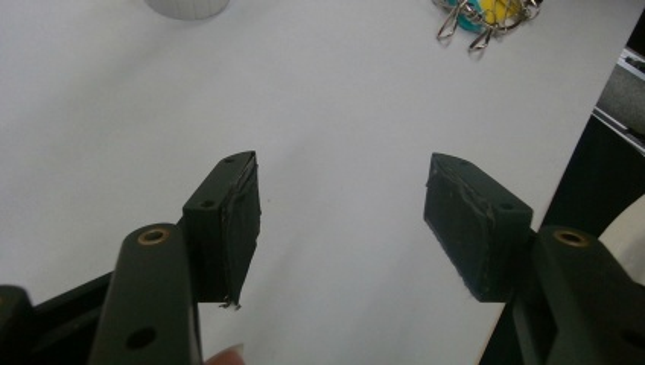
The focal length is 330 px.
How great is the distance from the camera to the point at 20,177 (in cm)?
16.3

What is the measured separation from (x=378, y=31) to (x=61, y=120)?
0.209 m

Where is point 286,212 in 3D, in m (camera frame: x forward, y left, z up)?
(0.181, 0.020, -0.016)

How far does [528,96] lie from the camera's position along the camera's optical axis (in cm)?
24.8

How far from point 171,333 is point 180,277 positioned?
0.013 meters

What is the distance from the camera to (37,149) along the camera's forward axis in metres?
0.170

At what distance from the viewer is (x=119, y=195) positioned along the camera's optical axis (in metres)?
0.169

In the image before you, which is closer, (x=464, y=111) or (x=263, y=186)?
(x=263, y=186)

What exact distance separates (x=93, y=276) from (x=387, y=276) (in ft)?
0.474

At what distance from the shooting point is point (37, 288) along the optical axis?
0.148 meters

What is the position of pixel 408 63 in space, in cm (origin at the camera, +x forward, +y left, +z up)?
(23.7, -6.2, 8.6)

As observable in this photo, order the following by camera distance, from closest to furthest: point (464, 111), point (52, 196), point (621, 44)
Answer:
point (52, 196), point (464, 111), point (621, 44)

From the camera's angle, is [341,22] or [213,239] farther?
[341,22]

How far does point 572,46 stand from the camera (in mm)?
279

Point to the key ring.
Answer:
(486, 15)

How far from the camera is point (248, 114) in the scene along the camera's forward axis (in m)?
0.199

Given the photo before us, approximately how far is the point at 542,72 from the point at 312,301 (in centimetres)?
25.1

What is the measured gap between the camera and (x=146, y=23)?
21.0cm
